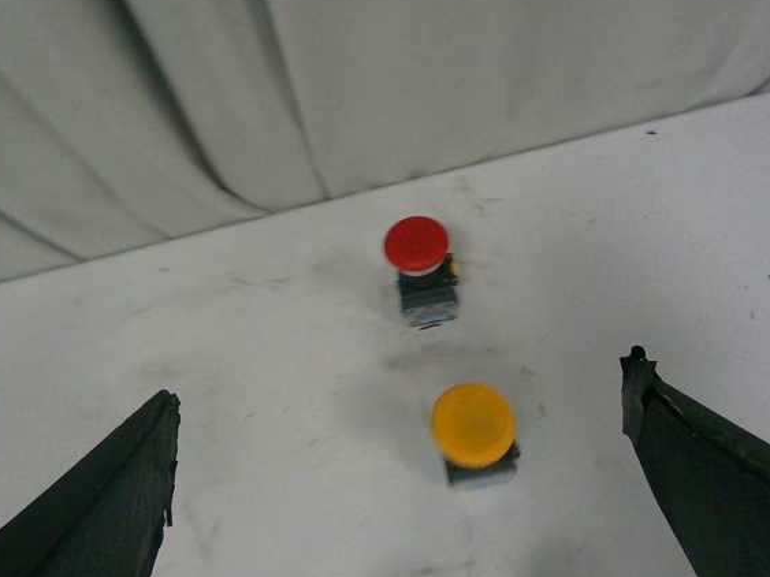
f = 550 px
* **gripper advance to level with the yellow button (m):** 0.102
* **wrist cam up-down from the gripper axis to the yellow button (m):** down by 0.114
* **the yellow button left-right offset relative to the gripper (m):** right by 0.054
